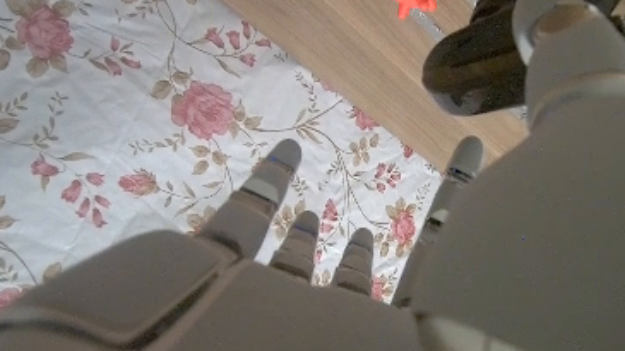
Operator: Give me the depth of the point at [192, 23]. (Unit: inches) Number only.
Robot: 24.2
Operator: Could you estimate how far the point at [71, 23] is from the camera? (Unit: inches) Number only.
Robot: 22.5
Operator: Distance of the point at [427, 17] from the lens? (Unit: inches) Number only.
Robot: 16.6
Operator: Is the point at [346, 77] nearer to the camera than the point at [377, 53], or the other way round?
Robot: point at [377, 53]
Operator: For this image, determine the depth of the point at [386, 261]. (Unit: inches) Number only.
Robot: 27.5
Operator: What is the distance between the camera and the point at [127, 221]? (Unit: inches) Number only.
Robot: 22.7
